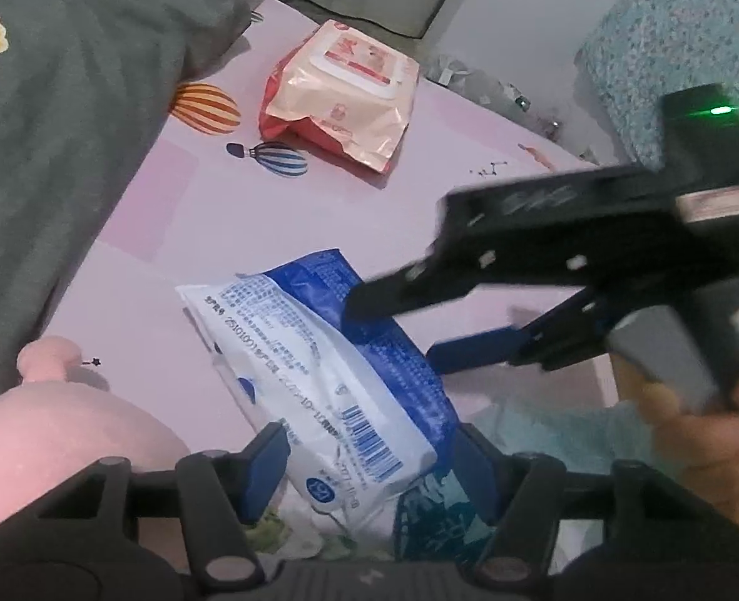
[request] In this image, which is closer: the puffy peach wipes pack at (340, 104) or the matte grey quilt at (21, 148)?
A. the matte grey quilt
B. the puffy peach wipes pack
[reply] A
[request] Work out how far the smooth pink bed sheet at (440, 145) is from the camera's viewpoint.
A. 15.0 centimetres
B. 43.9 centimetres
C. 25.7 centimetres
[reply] B
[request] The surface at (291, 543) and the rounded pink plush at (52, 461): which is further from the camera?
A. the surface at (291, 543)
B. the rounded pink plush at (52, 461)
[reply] A
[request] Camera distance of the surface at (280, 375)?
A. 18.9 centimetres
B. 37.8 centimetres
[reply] A
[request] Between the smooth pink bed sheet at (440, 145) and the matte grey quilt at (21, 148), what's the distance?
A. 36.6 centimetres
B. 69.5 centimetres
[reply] A
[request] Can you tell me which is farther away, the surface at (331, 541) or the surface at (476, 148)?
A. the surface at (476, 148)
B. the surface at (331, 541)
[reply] A
